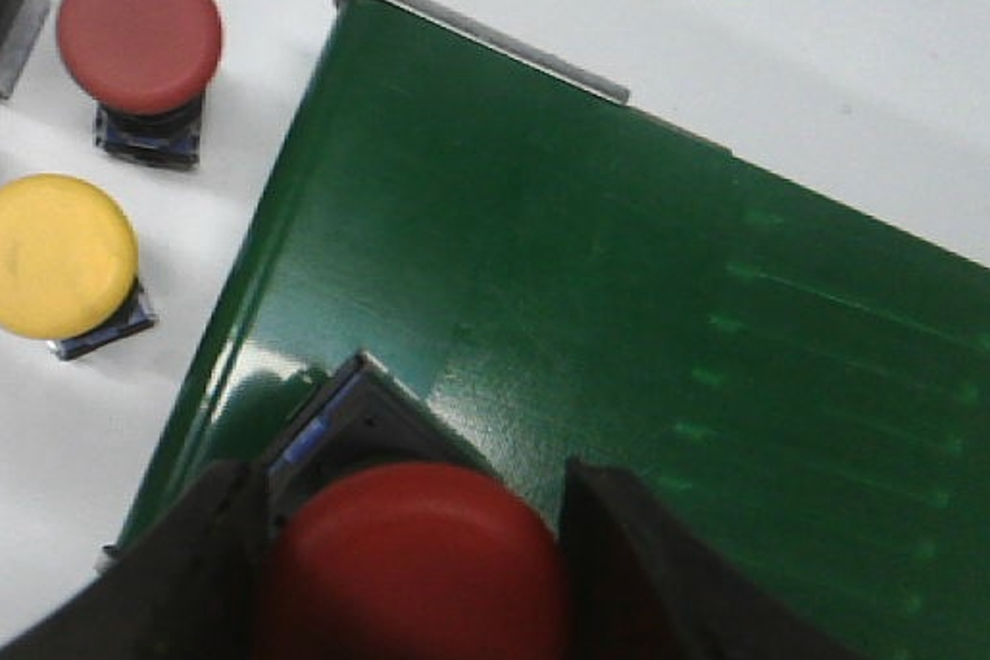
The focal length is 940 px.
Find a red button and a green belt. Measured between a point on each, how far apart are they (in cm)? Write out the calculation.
Red button: at (412, 632), depth ≈ 10.9 cm
Green belt: at (627, 335), depth ≈ 24.6 cm
Difference in the image plane ≈ 6.3 cm
Depth difference = 24.6 − 10.9 = 13.7 cm
Total distance = √(difference in the image plane² + depth difference²) = √(6.3² + 13.7²) = 15.1 cm
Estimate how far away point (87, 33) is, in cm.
22.3
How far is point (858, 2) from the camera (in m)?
0.349
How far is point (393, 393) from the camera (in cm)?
18.4
